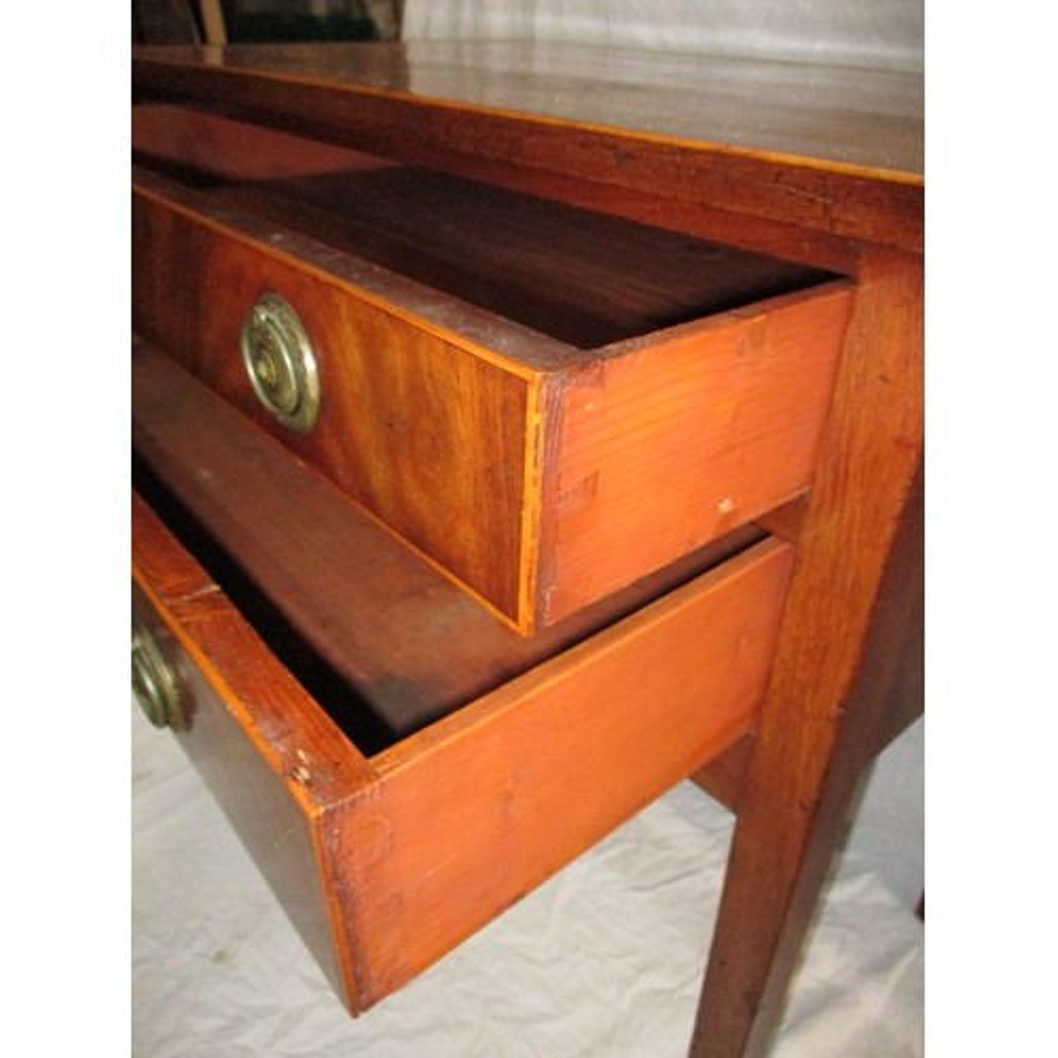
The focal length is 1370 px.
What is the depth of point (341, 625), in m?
0.796
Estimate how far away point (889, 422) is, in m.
0.620
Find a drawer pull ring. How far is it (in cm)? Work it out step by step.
Position in the image: (282, 362)
Endpoints: (261, 297), (303, 432)
Size in pixels = √((303 - 261)² + (432 - 297)²) = 141 px
Physical size ≈ 6.8 cm
Distance from the camera = focal length · physical size / size in pixels = 1370 · 6.8 / 141 = 66.1 cm
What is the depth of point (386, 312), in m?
0.578
